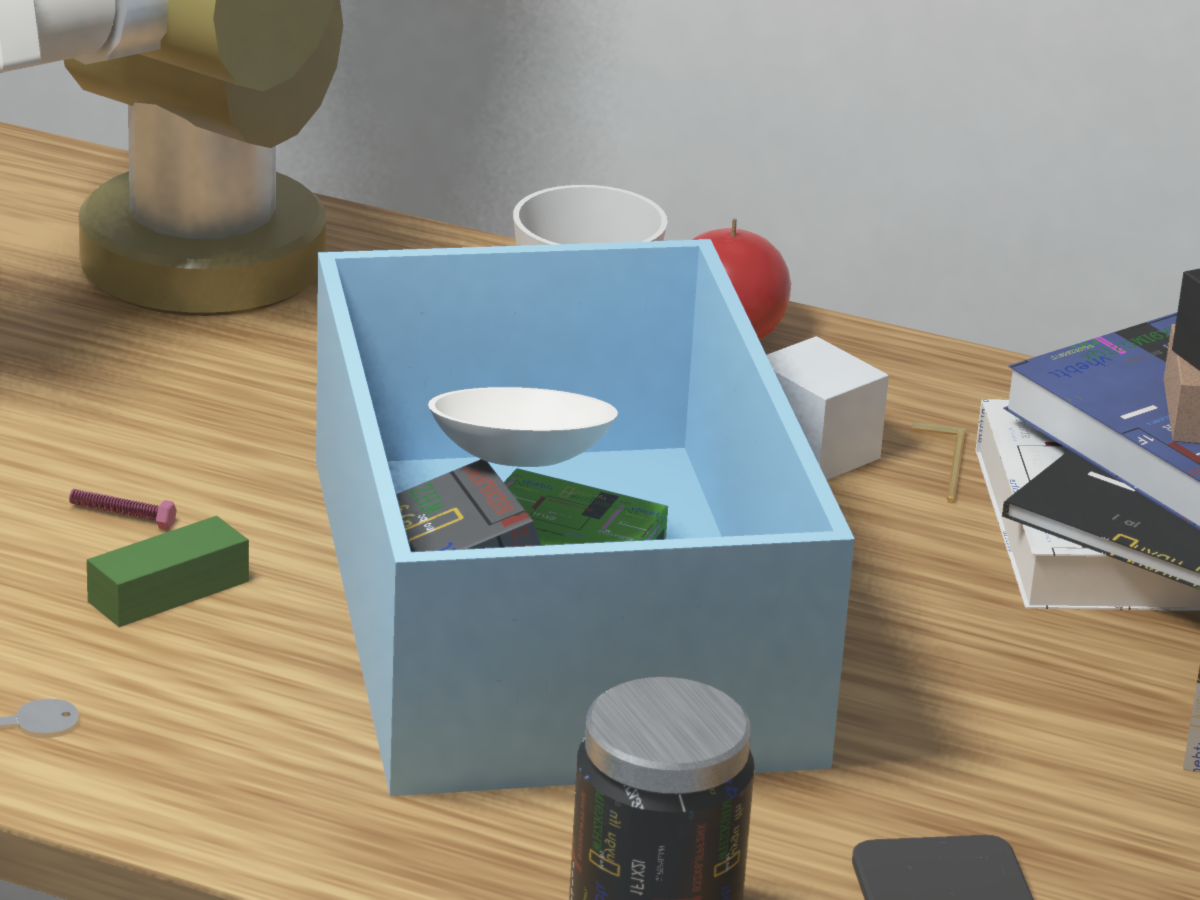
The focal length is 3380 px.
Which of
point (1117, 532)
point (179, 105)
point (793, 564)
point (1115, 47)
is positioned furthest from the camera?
point (1115, 47)

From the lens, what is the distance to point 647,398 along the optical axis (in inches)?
68.97

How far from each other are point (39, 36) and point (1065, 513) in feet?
1.81

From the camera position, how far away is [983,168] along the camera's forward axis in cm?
213.3

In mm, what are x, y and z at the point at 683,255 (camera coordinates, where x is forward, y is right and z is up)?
(1715, 42, 99)

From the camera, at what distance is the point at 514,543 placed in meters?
1.55

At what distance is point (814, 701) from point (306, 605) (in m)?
0.27

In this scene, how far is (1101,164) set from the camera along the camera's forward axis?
2.10 meters

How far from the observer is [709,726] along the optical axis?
1.36 m

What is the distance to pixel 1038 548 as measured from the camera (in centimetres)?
164.2

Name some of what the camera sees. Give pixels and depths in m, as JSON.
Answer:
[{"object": "key", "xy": [44, 718], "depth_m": 1.521}, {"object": "jar", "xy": [662, 794], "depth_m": 1.345}]

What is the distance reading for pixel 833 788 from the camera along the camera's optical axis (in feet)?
4.95

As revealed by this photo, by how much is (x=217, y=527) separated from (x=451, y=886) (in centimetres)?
27.8

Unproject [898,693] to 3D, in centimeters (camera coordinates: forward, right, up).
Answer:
(158.0, 13.9, -11.4)

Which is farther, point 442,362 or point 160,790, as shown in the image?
point 442,362

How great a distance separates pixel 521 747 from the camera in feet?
4.88

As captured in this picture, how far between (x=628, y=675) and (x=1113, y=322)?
0.76m

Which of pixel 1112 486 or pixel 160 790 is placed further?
pixel 1112 486
